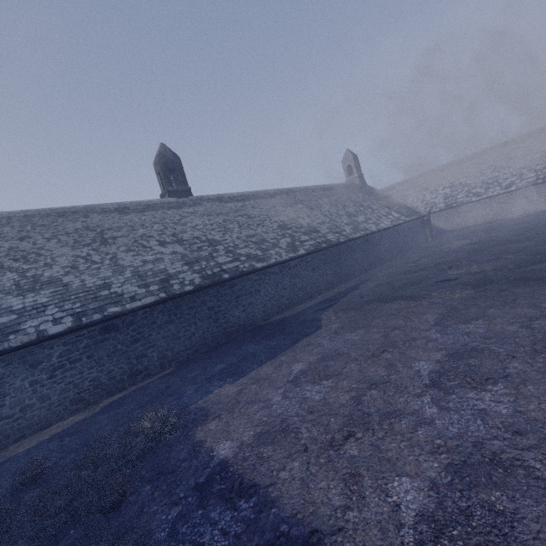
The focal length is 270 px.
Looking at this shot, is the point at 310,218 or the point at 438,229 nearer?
the point at 310,218

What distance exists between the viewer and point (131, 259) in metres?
12.9

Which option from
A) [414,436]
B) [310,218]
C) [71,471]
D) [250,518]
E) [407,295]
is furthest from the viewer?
[310,218]

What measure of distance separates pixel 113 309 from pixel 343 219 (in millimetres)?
18421

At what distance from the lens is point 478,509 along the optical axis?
122 inches

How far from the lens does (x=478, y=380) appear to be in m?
5.25

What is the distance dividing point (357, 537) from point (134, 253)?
44.0ft

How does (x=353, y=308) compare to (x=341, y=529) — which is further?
(x=353, y=308)

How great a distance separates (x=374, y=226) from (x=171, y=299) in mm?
18401

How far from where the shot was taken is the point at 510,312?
25.2 feet

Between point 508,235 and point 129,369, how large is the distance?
2543 cm

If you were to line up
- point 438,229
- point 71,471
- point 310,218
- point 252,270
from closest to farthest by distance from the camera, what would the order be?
point 71,471, point 252,270, point 310,218, point 438,229

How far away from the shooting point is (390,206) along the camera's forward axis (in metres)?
29.0

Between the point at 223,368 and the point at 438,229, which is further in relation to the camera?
the point at 438,229

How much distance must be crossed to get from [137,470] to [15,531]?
69.1 inches

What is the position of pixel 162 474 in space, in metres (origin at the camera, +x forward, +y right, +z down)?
(5.16, -2.09, 3.81)

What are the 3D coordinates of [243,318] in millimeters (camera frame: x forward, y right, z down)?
(13984, -1508, 2338)

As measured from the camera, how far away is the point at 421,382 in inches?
224

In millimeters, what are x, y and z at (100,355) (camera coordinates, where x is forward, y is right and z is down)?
(10008, -6333, 3018)

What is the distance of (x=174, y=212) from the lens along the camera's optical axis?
17.9 m

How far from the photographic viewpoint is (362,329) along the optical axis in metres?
9.61

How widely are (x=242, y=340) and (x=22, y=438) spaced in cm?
781

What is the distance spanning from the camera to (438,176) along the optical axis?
131 ft
